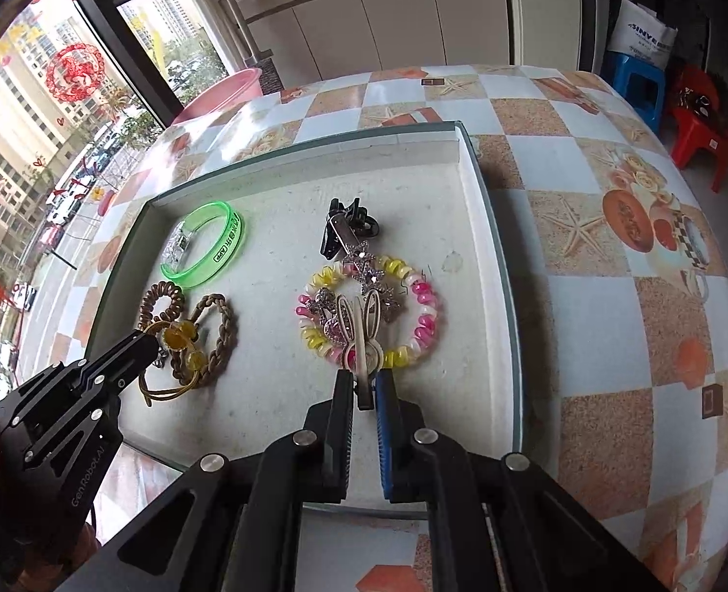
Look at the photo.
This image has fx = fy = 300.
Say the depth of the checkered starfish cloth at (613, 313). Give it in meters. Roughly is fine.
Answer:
0.12 meters
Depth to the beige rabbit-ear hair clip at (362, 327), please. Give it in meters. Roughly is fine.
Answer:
0.14 meters
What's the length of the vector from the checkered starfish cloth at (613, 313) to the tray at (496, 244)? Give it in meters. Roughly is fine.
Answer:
0.08 meters
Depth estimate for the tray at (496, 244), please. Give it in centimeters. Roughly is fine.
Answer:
12 centimeters
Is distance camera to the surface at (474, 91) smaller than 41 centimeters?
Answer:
yes
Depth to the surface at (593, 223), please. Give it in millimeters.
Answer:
146 millimeters
